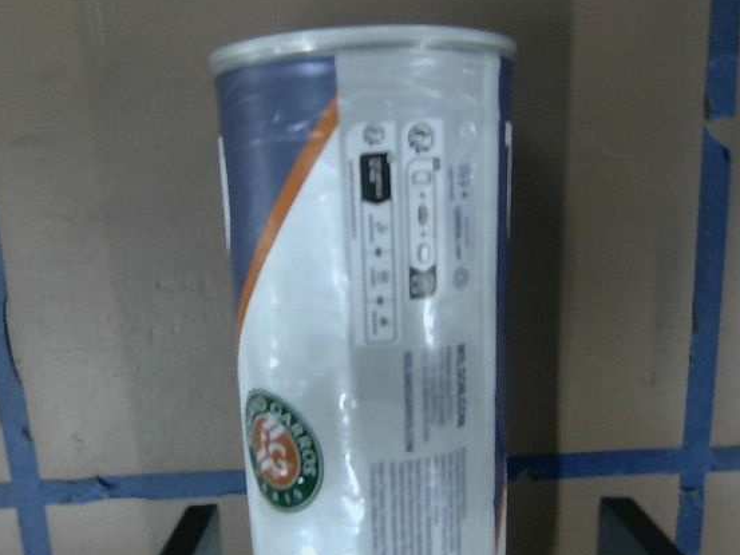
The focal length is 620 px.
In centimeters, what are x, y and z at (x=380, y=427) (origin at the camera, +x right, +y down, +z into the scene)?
(0.2, 3.4, 13.9)

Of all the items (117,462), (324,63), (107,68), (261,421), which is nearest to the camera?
(324,63)

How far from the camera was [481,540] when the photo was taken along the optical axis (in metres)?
0.154

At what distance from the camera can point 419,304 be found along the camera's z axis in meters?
0.135

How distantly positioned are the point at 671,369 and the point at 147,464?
18.7 cm

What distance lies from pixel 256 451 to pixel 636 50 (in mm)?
167

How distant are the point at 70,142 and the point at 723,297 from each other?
0.729 feet

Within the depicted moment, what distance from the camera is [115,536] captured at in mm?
221

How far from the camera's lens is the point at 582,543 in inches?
9.02

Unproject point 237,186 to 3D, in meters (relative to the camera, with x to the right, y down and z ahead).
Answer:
(-0.031, -0.021, 0.143)

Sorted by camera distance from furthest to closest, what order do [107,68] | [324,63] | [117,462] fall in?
[117,462]
[107,68]
[324,63]

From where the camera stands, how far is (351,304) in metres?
0.135

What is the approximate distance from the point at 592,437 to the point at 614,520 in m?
0.089

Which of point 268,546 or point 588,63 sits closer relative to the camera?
point 268,546

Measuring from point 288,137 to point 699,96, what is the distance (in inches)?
5.66

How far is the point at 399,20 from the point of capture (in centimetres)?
19.2

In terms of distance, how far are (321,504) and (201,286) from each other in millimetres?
91

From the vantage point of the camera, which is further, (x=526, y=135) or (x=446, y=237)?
(x=526, y=135)

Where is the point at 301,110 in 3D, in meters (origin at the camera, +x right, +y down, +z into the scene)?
(-0.014, -0.035, 0.129)

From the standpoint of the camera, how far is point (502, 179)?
0.145 metres

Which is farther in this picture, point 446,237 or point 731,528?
point 731,528

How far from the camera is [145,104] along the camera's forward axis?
0.194 metres

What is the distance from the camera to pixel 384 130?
128 millimetres
